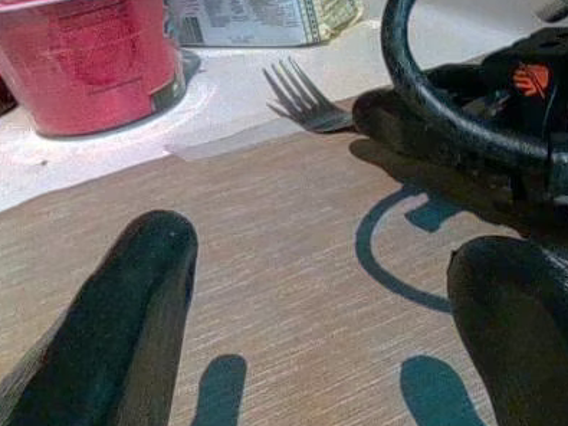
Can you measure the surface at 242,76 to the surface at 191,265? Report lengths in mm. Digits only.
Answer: 315
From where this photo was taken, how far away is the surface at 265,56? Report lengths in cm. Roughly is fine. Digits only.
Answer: 43
